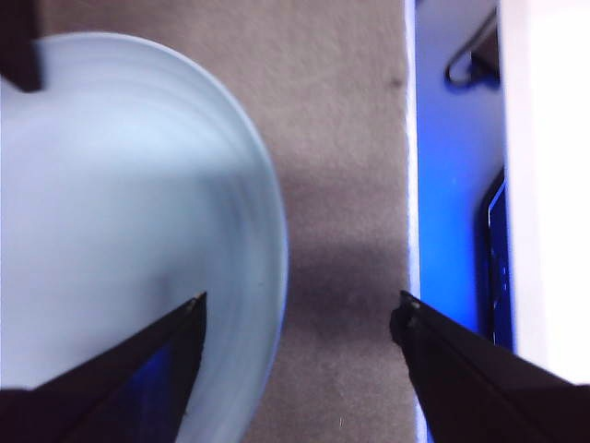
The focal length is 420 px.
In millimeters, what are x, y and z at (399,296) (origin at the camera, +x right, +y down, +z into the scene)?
(57, 43, 244)

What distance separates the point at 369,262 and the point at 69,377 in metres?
0.19

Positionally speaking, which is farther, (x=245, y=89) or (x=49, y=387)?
(x=245, y=89)

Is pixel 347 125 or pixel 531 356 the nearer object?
pixel 531 356

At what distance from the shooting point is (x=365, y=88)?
264mm

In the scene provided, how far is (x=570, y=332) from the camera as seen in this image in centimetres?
20.8

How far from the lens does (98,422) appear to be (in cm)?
7.4

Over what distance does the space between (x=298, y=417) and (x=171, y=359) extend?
17.4 cm

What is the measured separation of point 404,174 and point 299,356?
127 millimetres

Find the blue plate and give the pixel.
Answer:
(121, 204)

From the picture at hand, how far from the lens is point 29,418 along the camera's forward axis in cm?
5.8

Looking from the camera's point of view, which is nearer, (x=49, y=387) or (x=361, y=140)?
(x=49, y=387)

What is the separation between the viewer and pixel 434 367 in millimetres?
103

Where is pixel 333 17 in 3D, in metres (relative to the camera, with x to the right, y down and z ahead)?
(0.021, -0.136, 0.281)

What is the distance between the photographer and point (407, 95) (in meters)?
0.25

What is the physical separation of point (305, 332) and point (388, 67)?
172 millimetres

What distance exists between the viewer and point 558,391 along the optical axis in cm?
6.5

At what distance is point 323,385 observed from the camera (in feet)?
0.82
